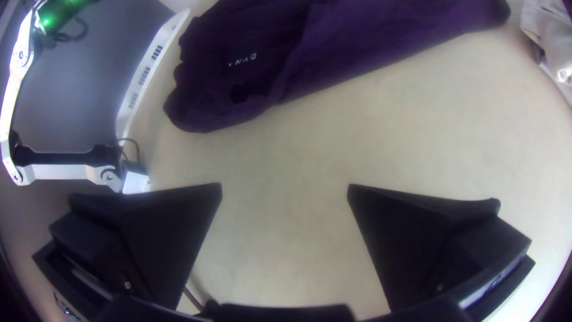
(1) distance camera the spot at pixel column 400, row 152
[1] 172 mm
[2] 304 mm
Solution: 1
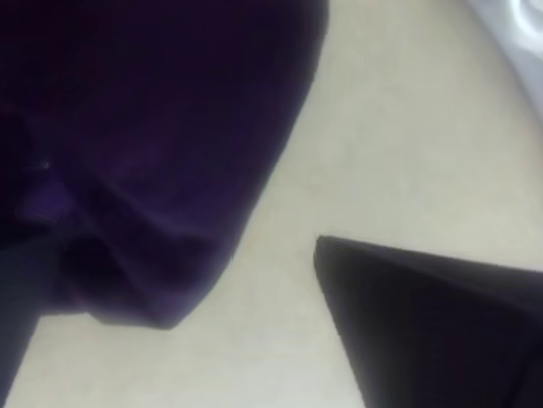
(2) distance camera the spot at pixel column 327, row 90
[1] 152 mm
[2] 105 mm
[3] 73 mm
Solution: 1
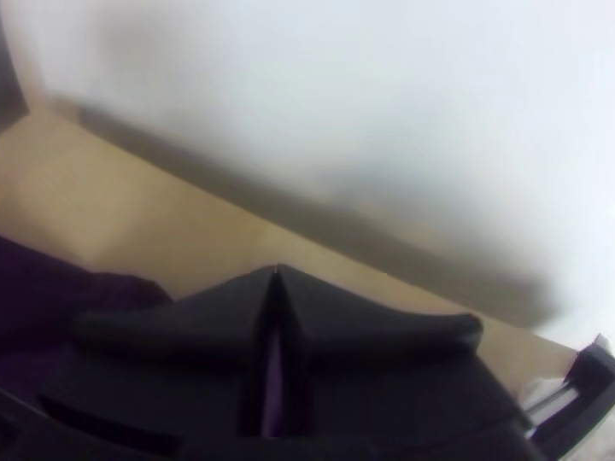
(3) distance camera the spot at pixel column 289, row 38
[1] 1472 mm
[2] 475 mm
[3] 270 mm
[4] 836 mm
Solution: 3
